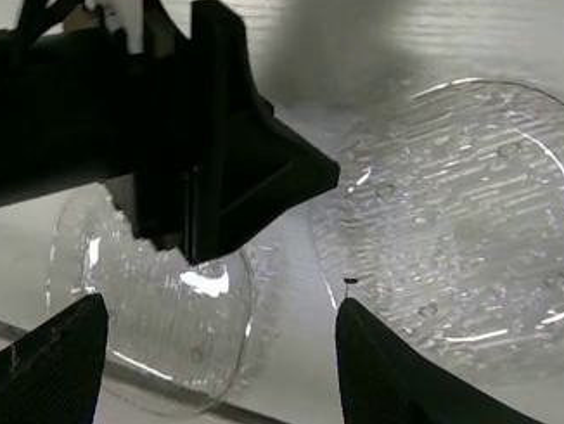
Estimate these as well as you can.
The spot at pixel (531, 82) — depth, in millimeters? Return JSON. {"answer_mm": 315}
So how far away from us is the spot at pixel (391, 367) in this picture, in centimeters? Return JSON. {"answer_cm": 10.2}
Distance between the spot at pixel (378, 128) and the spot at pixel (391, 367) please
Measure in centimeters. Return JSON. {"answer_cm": 25.5}
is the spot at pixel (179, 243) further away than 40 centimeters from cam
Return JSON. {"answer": false}
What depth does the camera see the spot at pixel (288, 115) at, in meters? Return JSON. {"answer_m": 0.363}
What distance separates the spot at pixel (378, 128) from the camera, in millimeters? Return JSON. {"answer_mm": 346}
